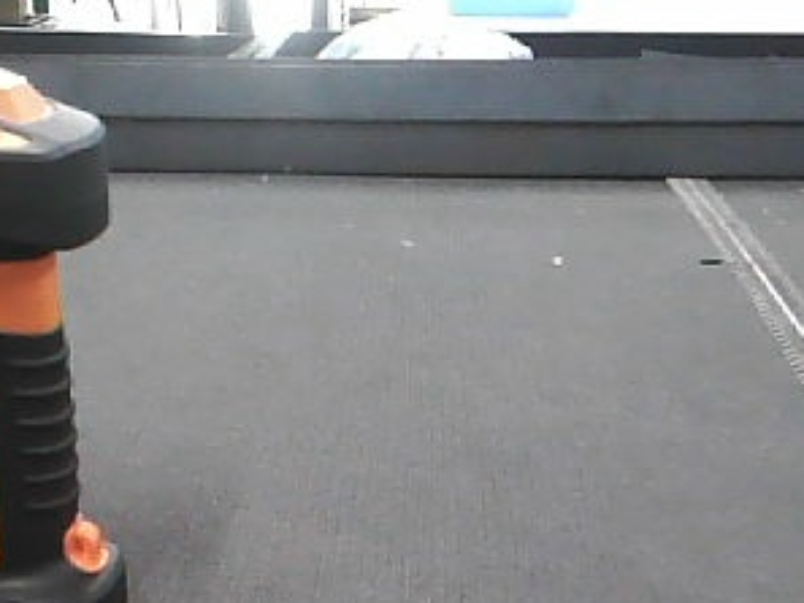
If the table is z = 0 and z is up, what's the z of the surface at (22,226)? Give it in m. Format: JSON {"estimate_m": 0.134}
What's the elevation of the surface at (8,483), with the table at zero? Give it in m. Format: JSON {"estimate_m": 0.060}
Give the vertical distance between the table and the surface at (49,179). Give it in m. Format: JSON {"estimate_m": 0.144}
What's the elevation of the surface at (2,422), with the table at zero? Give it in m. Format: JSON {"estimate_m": 0.078}
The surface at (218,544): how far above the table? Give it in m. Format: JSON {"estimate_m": 0.000}
